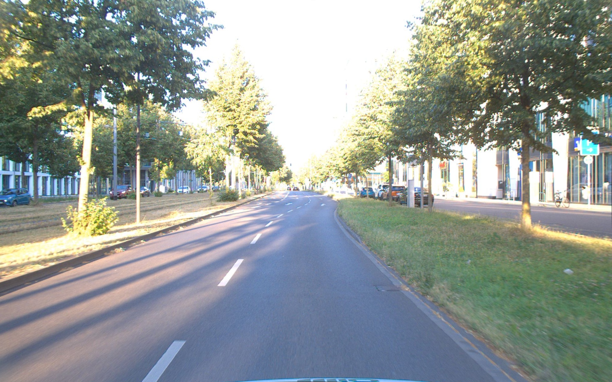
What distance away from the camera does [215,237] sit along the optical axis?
15.5 meters

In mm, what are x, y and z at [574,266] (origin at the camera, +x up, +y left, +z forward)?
(-1290, -4526, 8850)

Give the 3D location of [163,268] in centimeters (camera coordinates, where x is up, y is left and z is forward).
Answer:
(-146, 279, 977)

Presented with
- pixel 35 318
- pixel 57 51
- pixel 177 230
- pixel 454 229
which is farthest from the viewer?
pixel 177 230

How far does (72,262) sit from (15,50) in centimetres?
501

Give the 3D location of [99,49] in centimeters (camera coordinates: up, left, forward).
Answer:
(318, 509, 1241)

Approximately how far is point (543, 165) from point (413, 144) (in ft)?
64.6

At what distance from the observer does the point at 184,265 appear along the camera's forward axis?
1007 centimetres

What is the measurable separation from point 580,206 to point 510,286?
26631 mm

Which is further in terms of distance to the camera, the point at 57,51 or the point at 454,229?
the point at 454,229

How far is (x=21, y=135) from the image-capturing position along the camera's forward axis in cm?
3141

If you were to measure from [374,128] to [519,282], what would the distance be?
2423 cm

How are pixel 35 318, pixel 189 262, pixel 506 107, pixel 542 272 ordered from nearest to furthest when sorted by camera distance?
pixel 35 318, pixel 542 272, pixel 189 262, pixel 506 107

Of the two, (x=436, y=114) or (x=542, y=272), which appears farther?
(x=436, y=114)

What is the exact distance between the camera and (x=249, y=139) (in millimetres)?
43352

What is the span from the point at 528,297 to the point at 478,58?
7.62 m

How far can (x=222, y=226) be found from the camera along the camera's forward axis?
63.0ft

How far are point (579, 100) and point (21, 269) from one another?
12649 millimetres

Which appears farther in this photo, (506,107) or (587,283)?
(506,107)

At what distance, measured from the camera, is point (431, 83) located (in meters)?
13.2

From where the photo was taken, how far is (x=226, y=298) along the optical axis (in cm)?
723

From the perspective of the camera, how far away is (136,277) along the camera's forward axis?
28.8ft

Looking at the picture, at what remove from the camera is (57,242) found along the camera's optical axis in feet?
41.2
